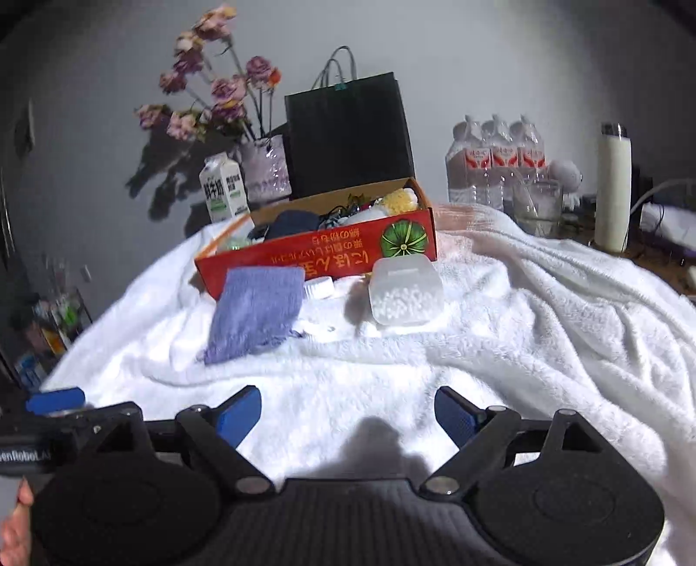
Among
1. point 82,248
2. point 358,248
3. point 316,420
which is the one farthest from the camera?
point 82,248

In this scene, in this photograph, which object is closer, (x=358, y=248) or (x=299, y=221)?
(x=358, y=248)

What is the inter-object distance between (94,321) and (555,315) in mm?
2046

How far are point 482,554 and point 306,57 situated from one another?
0.868 m

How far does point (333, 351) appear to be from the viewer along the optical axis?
10.17 inches

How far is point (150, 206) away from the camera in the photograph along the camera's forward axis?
0.947m

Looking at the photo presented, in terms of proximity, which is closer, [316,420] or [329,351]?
[316,420]

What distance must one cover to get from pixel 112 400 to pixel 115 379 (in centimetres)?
3.5

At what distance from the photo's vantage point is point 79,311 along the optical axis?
1.356 m

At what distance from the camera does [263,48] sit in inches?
23.54

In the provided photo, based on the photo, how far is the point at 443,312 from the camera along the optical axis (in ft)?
0.943

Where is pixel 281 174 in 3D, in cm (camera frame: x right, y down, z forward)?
(-15.5, -31.5, 67.6)

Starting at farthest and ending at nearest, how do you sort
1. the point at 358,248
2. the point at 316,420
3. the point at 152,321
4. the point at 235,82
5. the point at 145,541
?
the point at 235,82 > the point at 152,321 > the point at 358,248 > the point at 316,420 > the point at 145,541

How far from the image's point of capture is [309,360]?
0.260m

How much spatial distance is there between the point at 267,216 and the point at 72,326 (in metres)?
1.465

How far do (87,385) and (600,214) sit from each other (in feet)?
2.502

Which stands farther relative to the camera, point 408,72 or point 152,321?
point 408,72

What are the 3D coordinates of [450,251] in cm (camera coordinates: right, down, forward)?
(13.3, -8.2, 40.8)

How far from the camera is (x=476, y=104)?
0.564 meters

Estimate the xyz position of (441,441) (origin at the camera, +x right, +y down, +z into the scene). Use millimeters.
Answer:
(55, 77, 179)

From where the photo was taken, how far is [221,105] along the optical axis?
51.7 centimetres

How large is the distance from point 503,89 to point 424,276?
0.593 meters

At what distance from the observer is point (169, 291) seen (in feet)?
1.620
